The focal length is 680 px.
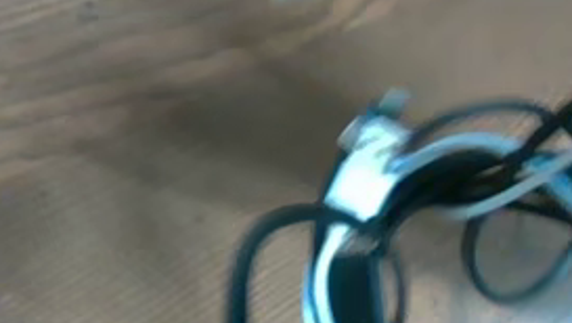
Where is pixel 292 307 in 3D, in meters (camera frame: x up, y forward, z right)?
(-0.084, 0.387, 0.003)

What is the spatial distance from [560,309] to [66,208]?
1.169 feet

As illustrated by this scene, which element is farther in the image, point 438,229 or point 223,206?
point 438,229

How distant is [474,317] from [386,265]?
0.07 metres

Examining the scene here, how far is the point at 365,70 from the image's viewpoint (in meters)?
0.50

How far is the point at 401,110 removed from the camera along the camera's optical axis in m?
0.50

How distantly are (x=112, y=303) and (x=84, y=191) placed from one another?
6.1cm

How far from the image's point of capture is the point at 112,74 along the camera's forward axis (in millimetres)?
393

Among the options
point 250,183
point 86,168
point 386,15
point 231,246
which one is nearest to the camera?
point 86,168

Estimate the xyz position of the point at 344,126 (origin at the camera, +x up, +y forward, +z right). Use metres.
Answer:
(0.022, 0.467, 0.039)

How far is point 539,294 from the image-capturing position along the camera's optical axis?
491 millimetres

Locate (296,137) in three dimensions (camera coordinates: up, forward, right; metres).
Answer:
(0.015, 0.442, 0.006)

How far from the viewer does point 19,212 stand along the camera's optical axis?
33.1 centimetres

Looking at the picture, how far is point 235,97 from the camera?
16.97 inches

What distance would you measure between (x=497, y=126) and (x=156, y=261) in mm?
314

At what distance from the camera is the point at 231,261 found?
37.9 centimetres

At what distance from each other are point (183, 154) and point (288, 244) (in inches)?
3.20

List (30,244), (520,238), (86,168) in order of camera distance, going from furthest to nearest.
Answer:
1. (520,238)
2. (86,168)
3. (30,244)

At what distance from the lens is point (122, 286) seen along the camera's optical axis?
341 mm

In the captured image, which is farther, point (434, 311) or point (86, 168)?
point (434, 311)

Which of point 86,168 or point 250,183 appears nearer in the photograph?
point 86,168

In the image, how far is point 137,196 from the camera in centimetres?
36.8

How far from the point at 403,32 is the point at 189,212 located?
25.1 centimetres
